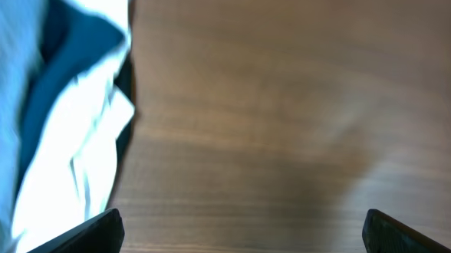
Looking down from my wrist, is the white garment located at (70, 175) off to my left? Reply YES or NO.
YES.
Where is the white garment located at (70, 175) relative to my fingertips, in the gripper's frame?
0.169 metres left / 0.069 metres down / 0.126 metres forward.
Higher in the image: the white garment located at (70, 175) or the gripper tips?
The white garment located at (70, 175).
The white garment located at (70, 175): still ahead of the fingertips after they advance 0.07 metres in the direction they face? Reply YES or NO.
YES.
